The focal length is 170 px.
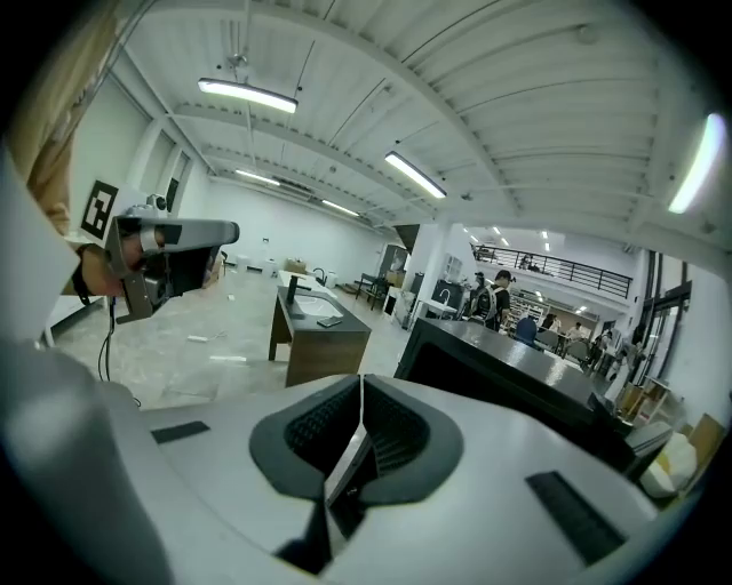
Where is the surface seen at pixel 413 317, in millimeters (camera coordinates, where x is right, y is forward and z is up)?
(1107, 3794, -649)

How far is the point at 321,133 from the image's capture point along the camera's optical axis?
2061 millimetres

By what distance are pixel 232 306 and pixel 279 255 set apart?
11.055 feet

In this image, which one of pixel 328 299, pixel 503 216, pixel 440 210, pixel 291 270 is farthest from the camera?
pixel 291 270

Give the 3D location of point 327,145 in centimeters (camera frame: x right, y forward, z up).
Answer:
(-63.6, 239.4, 245.1)

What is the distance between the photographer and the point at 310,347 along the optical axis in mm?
863

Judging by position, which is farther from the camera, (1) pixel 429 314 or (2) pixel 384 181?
(1) pixel 429 314

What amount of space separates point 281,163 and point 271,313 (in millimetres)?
3488

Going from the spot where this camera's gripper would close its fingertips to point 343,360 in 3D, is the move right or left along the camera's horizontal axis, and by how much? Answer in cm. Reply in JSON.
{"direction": "left", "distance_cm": 12.7}

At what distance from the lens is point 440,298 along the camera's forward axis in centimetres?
363.5

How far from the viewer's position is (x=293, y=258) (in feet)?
17.895

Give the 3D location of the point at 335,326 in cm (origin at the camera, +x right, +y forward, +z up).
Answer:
(-17.2, 98.6, -22.1)

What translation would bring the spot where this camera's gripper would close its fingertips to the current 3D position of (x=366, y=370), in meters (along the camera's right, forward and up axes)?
(0.026, 1.803, -0.920)

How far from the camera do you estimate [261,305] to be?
2.761 meters

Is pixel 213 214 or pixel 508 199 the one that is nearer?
pixel 508 199

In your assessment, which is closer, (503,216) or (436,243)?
(503,216)

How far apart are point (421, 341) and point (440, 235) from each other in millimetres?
3902

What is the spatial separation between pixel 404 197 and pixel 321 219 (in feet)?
10.207

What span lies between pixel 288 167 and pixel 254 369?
434.5 centimetres

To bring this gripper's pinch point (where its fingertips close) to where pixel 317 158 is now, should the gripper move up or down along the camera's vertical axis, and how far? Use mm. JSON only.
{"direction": "up", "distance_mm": 2670}

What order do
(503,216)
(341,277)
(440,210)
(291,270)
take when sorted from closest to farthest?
(503,216) < (440,210) < (291,270) < (341,277)

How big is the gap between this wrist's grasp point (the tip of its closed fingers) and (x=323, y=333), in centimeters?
82.4

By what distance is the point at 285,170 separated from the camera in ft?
11.671

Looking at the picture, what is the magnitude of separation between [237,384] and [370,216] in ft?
17.331

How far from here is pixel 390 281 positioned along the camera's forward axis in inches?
186.53

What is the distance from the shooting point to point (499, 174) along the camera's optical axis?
67.20 inches

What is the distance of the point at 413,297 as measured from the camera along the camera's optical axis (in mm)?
4027
